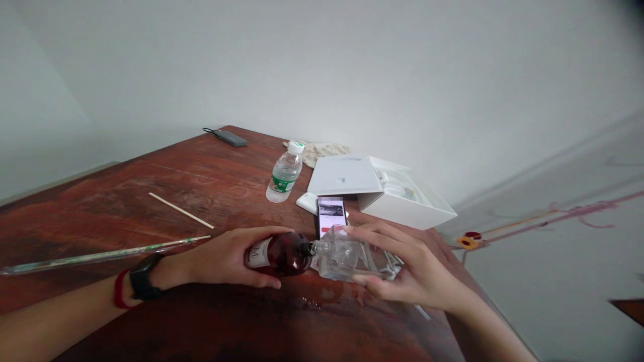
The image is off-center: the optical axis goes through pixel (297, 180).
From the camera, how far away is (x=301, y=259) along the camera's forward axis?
0.222 meters

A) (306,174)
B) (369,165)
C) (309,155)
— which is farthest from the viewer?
(309,155)

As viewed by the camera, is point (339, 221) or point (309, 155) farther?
point (309, 155)

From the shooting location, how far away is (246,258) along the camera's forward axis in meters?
0.228

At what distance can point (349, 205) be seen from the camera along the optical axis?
1.680 ft

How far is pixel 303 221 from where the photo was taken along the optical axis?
16.15 inches

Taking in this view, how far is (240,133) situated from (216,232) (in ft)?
2.192

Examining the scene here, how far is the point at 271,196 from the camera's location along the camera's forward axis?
433mm

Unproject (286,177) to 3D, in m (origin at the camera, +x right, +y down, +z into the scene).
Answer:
(-0.025, -0.008, 0.369)

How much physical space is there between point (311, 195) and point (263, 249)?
0.878 ft

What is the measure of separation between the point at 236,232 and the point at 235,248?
0.031 metres

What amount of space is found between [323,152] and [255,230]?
24.95 inches

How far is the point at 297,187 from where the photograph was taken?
1.732ft

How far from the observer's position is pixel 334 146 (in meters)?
0.850

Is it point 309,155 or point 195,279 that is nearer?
point 195,279

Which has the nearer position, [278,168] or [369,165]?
[278,168]

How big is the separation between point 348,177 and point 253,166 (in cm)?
33.8

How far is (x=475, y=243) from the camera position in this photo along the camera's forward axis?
1006mm

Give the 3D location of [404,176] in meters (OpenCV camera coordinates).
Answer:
(0.457, -0.022, 0.674)

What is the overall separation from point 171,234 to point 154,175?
24.0cm

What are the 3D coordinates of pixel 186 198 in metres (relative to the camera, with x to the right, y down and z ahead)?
(-0.267, 0.059, 0.377)

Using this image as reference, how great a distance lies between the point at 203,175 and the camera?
461 mm

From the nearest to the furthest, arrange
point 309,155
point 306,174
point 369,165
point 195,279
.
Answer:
point 195,279 → point 369,165 → point 306,174 → point 309,155
